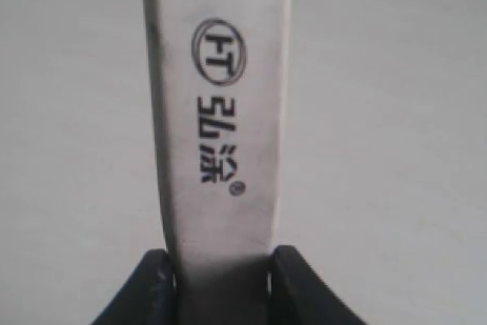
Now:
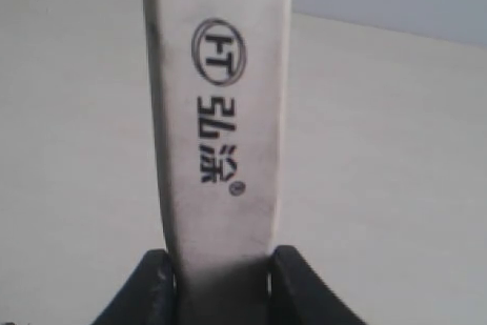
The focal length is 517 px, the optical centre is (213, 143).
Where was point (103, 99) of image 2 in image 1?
[67, 19]
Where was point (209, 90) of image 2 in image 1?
moved
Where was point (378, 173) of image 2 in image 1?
[352, 109]
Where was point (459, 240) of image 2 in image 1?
[429, 178]
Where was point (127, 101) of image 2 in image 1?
[93, 23]
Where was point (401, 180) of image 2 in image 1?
[375, 117]
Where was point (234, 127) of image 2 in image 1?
moved
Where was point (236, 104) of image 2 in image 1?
moved
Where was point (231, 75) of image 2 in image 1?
moved
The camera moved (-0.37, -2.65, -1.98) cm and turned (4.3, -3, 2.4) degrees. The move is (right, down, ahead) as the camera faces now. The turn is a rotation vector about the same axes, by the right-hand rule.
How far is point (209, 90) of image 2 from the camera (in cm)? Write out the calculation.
Match in image 1: it moved, so can't triangulate
Depth by eye ≈ 9.0 cm
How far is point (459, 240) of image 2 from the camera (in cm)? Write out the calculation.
Match in image 1: (429, 178)
Lens distortion: small
Without the rotation = (429, 178) rotated by (-4.3, 3, -2.4) degrees = (465, 209)
Parallax in y = 209 − 240 = -31 px
Pixels from centre = 209 − 143 = 66 px
Depth = (focal length × move down − pixels from centre × move ahead) ÷ parallax = (517 × (-2.65) − 66 × (-1.98)) ÷ (-31) = (-1370.05 − (-130.68)) ÷ (-31) = -1239.37 ÷ (-31) = 40.0 cm
